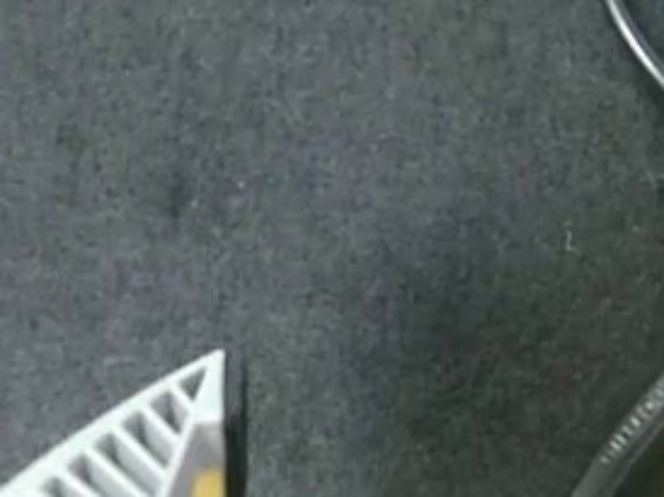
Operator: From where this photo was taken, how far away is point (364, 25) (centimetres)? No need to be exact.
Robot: It's about 16 centimetres away.
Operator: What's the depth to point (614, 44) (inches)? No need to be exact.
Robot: Point (614, 44) sits about 6 inches away.
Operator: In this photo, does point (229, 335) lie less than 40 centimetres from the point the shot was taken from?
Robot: Yes
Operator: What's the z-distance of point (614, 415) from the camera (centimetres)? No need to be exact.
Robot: About 15 centimetres from the camera.
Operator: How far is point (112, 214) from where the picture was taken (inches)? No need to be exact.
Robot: That's 6 inches.
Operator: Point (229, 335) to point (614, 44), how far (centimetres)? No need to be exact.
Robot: ~7 centimetres
